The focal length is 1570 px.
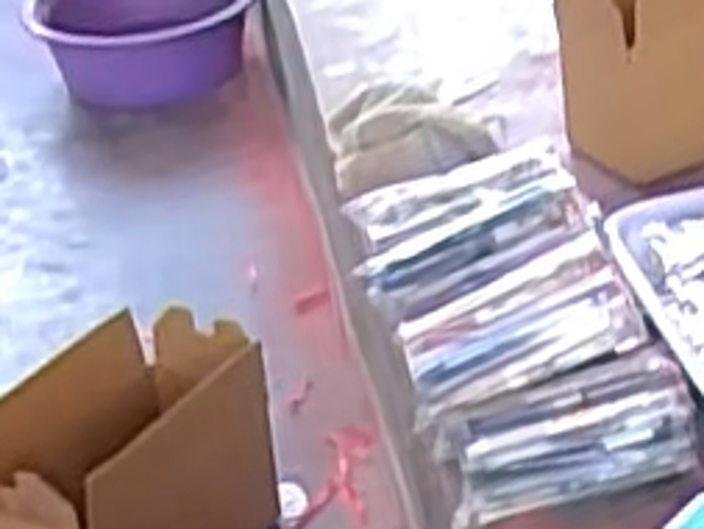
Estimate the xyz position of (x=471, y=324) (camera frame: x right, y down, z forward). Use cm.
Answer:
(7.8, 3.9, 102.6)

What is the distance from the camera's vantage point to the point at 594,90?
4.257ft

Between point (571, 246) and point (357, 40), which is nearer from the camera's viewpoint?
point (571, 246)

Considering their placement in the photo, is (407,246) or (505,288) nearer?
(505,288)

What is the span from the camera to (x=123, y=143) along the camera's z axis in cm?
190.6

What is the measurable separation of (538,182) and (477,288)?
0.097 meters

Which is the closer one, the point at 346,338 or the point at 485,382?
the point at 485,382

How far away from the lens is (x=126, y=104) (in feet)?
6.656

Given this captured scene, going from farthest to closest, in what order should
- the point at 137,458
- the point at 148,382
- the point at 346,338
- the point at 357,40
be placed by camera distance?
the point at 357,40
the point at 346,338
the point at 148,382
the point at 137,458

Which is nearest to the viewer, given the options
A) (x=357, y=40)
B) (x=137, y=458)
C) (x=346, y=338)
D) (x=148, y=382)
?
(x=137, y=458)

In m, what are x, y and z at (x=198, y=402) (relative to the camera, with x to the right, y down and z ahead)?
(-0.108, 0.098, 1.143)

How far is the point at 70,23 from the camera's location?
208.3 cm

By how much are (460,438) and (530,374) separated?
0.200 ft

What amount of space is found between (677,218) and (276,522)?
16.26 inches

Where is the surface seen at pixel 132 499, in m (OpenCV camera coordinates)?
(-0.150, 0.161, 1.104)

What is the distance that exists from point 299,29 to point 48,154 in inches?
13.76

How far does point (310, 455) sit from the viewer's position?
1387 mm

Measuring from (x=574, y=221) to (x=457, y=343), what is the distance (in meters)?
0.124

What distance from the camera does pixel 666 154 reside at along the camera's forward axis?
4.485ft

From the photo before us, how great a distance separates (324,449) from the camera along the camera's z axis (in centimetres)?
138.1

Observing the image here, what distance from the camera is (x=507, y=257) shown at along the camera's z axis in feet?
3.533

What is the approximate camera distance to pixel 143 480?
1102 mm

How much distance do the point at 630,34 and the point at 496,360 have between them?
36.6 centimetres
